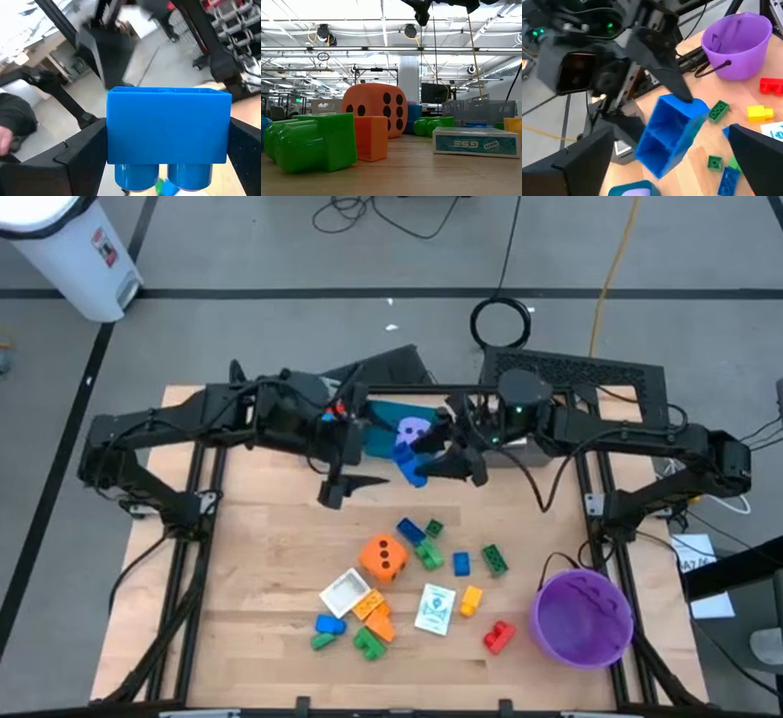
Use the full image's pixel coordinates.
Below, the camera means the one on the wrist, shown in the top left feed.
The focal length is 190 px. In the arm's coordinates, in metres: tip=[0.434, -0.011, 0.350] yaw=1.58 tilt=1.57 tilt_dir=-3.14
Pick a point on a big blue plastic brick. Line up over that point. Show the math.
Big blue plastic brick: at (168, 129)
Going straight down, the gripper lands at: (165, 124)
Offset right in the image ~ 0.003 m
Offset up in the image ~ -0.015 m
Image right, in the arm's axes = (cos(yaw), sin(yaw)) = (cos(1.58), sin(1.58)) = (-0.009, 1.000)
Image up, in the arm's axes = (-sin(yaw), cos(yaw)) = (-1.000, -0.009)
Move = offset right * image right + offset up * image up = 0.003 * (-0.009, 1.000) + (-0.015) * (-1.000, -0.009) = (0.015, 0.003) m
Goal = tip + move = (0.434, -0.011) + (0.015, 0.003) = (0.449, -0.008) m
Length of the move = sqrt(0.015**2 + 0.003**2) = 0.015 m
Lined up already (within 0.02 m)? 0.015 < 0.02, so yes
